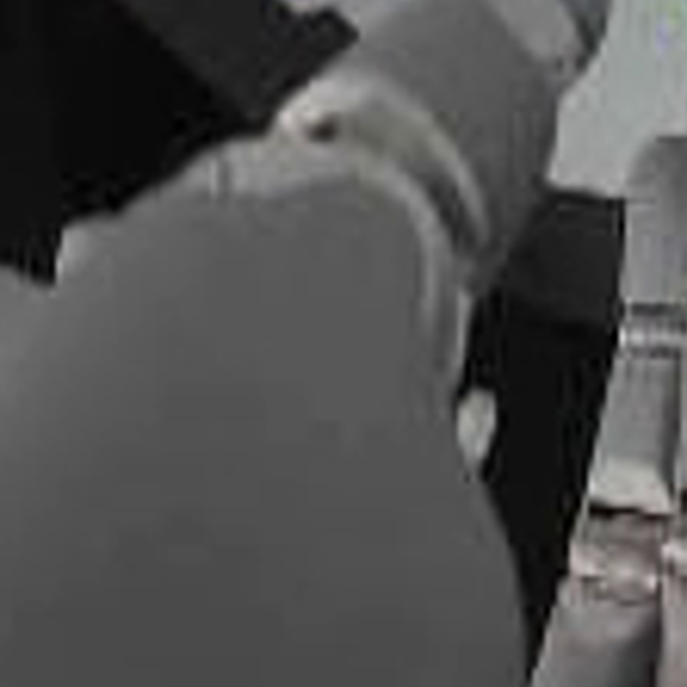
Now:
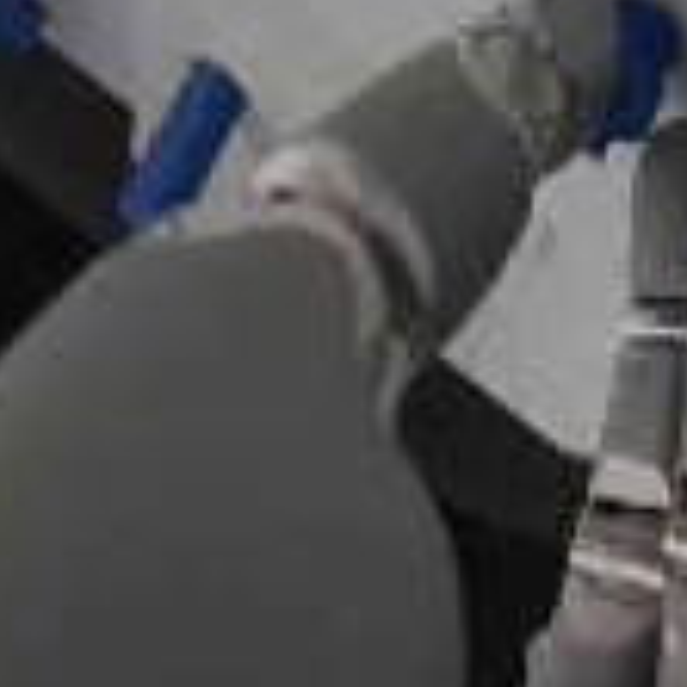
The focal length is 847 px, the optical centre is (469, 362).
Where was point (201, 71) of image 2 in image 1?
out of view
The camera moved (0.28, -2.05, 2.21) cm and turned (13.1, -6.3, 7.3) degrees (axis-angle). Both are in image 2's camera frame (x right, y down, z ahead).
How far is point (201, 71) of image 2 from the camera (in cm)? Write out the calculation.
In image 1: out of view, so can't triangulate
Depth by eye ≈ 18.5 cm
